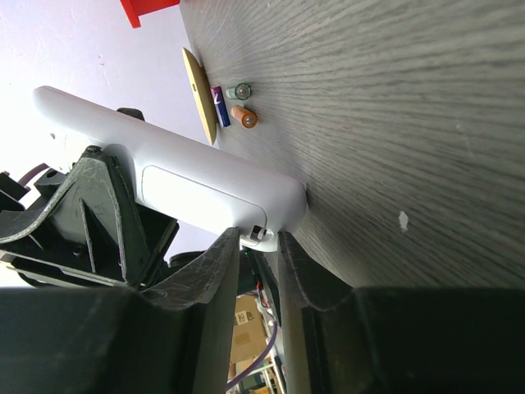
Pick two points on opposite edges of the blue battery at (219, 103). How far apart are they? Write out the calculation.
Physical span ≈ 4.2 cm
Edge pixels: (215, 87), (226, 127)
Span in pixels = √((226 - 215)² + (127 - 87)²) = 41 px
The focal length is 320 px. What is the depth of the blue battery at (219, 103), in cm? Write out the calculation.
Distance = focal length × physical span / span in pixels = 320 × 4.2 / 41 = 32.8 cm
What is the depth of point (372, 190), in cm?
8.7
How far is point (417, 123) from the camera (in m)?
0.062
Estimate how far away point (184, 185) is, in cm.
14.3
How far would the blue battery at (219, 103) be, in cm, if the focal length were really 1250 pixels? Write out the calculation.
Distance = focal length × physical span / span in pixels = 1250 × 4.2 / 41 = 128.0 cm
